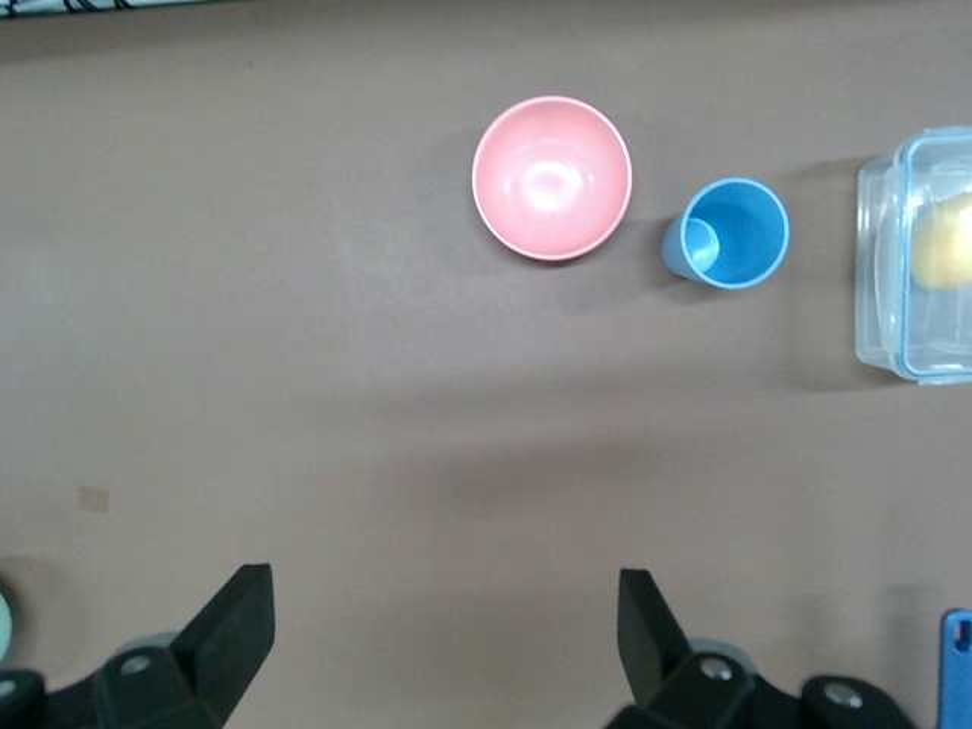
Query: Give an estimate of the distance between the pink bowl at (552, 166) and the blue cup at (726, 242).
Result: 17.2 cm
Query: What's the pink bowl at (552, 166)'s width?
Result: 13.4 cm
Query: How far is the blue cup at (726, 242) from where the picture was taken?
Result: 53.0 cm
